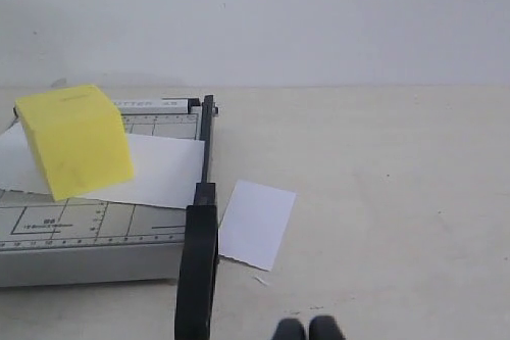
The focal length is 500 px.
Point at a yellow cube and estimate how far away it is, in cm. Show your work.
Pixel: (72, 125)
Opposite edges: (61, 89), (91, 190)
Size in the image = √((91 - 61)² + (190 - 89)²) = 105 px
True size ≈ 8.3 cm
Distance = focal length · true size / size in the image = 500 · 8.3 / 105 = 39.5 cm
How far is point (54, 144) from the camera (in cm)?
36.4
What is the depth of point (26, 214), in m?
0.37
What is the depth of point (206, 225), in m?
0.32
